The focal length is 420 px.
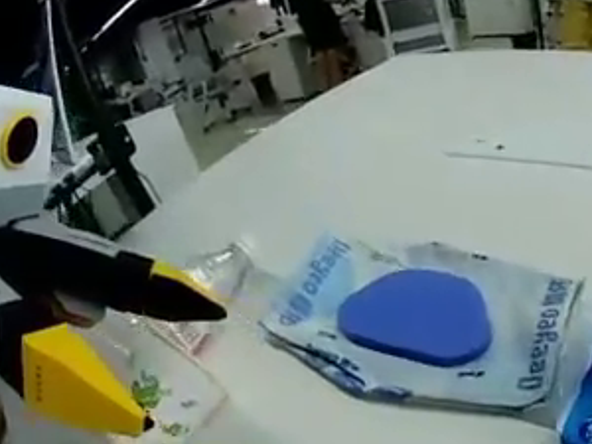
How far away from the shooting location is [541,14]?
282.9cm

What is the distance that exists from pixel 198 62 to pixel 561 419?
5944mm

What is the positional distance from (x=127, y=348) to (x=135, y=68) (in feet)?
19.310

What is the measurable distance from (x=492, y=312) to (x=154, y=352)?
0.222 m

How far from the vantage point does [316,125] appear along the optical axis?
75.2 centimetres

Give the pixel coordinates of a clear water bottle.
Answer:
[216,271]

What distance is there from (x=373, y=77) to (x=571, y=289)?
83.3 cm

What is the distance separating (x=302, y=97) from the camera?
4.326 m

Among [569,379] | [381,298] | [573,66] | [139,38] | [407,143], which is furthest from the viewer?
[139,38]

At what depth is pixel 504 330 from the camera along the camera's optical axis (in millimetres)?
225

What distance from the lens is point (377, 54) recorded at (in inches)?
133.65

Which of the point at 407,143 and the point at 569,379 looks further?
the point at 407,143

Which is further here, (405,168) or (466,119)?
(466,119)

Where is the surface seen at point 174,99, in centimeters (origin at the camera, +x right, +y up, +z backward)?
(-161.2, 154.9, -502.1)

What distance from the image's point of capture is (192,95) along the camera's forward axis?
16.105 feet

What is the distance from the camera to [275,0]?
525.0cm

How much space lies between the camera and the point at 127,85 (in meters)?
5.218

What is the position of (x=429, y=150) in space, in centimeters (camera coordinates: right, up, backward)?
(16.2, 9.1, -49.6)
